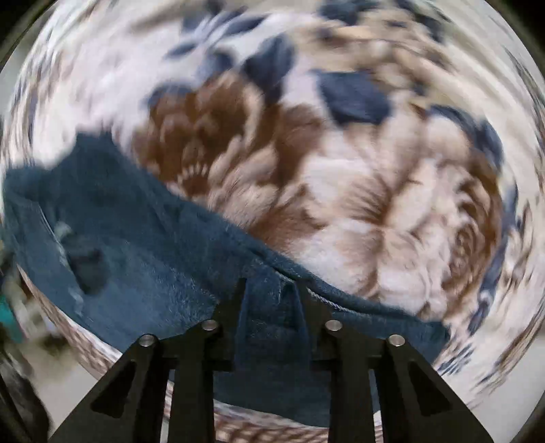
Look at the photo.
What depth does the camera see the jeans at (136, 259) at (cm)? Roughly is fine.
about 11 cm

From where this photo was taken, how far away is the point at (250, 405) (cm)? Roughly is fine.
about 10 cm

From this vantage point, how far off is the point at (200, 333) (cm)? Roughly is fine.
about 6 cm

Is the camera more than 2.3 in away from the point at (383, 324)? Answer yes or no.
yes

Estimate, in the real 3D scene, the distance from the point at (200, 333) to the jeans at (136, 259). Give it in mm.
about 76 mm

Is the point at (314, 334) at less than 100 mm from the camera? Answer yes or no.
yes

